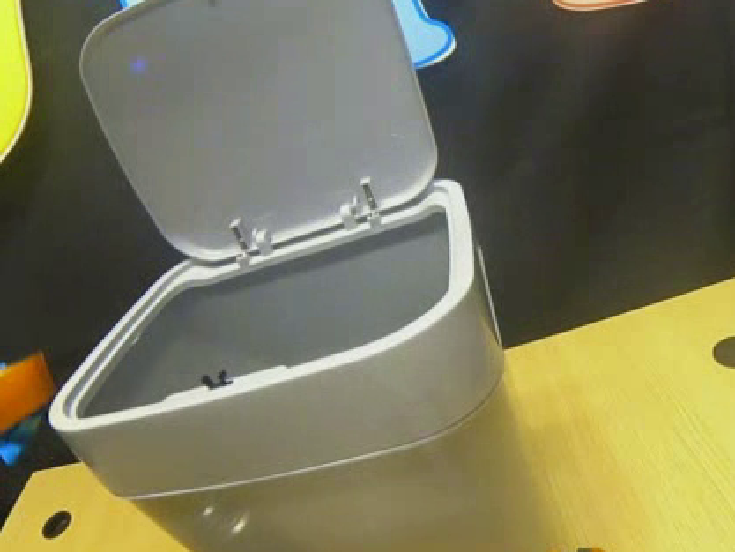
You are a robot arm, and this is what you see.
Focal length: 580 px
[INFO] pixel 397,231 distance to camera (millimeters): 357
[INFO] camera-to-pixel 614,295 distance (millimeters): 675
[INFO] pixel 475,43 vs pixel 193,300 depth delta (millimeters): 195
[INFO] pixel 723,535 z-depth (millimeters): 300
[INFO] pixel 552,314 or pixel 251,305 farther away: pixel 552,314
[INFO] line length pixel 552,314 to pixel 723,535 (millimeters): 416
